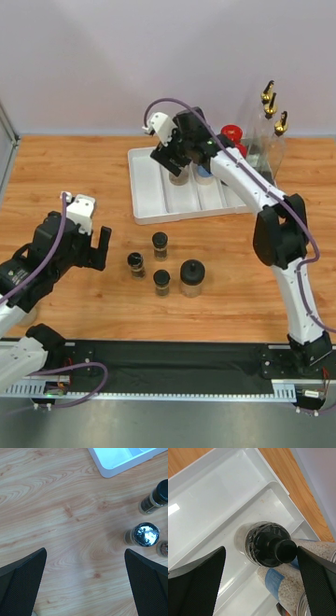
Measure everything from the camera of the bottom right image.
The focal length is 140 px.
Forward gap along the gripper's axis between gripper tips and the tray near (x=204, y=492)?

5.0 inches

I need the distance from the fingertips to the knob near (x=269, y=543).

0.4 inches

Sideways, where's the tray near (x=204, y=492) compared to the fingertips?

4.0 inches to the left

